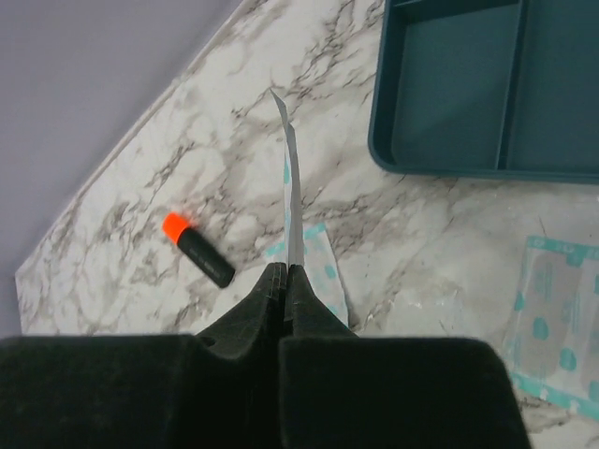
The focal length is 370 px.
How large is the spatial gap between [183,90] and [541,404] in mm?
417

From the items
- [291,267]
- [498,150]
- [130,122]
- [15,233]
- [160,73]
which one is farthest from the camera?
[15,233]

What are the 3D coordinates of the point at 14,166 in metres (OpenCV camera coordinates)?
(-0.371, -0.079, 0.466)

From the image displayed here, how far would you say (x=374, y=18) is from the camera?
0.885 ft

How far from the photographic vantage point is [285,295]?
109 millimetres

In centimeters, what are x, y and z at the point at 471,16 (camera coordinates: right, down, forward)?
(10.6, -13.2, 22.8)

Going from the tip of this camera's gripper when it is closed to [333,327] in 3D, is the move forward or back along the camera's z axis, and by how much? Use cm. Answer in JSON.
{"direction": "back", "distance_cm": 6.5}

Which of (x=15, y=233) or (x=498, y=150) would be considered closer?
(x=498, y=150)

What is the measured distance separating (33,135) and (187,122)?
0.648 ft

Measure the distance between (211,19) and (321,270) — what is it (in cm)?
28.2

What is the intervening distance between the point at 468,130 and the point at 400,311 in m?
0.127

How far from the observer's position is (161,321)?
41.6 cm

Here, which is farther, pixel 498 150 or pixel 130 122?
pixel 130 122

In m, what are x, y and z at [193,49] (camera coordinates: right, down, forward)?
(-0.118, -0.193, 0.394)

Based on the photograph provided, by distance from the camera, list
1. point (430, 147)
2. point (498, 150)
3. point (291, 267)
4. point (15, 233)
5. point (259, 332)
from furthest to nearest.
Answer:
1. point (15, 233)
2. point (430, 147)
3. point (498, 150)
4. point (291, 267)
5. point (259, 332)

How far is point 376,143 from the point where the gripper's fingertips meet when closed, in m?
0.127

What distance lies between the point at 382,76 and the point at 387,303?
0.153 m

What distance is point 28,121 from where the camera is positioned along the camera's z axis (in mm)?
410

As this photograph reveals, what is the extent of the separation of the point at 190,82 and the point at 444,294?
33.4cm

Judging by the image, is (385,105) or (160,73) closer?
(385,105)

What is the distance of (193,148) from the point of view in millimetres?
392

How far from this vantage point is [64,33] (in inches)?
13.15

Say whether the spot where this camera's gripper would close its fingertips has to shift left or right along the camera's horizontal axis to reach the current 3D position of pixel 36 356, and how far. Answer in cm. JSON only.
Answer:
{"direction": "left", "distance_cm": 1.8}

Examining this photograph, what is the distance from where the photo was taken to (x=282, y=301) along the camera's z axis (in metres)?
0.103

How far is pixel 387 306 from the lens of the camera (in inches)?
10.14

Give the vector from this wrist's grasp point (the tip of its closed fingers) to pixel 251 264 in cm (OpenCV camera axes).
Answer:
(-4.1, 1.4, 18.7)

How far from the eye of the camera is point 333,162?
0.287 metres
